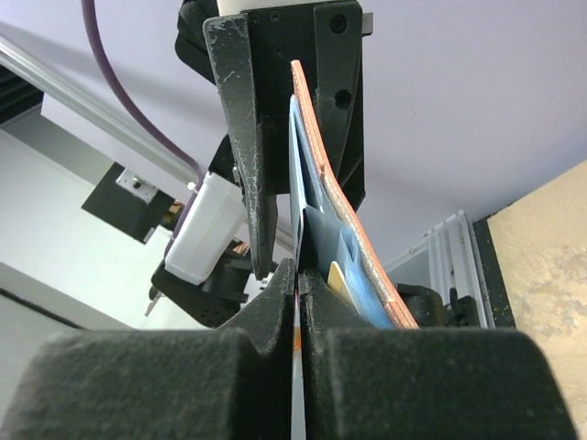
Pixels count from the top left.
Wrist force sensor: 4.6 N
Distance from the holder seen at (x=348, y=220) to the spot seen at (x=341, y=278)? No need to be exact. ~2 cm
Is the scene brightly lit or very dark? The scene is brightly lit, with pale surfaces in the background.
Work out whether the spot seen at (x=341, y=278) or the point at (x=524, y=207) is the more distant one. I'd go with the point at (x=524, y=207).
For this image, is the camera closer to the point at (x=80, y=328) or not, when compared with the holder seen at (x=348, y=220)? no
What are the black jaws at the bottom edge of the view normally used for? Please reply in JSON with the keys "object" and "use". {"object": "gripper jaws", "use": "grasping and holding objects"}
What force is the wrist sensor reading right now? 4.6 N
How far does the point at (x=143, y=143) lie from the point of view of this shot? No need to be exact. Approximately 70 cm.
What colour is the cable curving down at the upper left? The cable is a dark purple colour.
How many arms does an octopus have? Eight arms
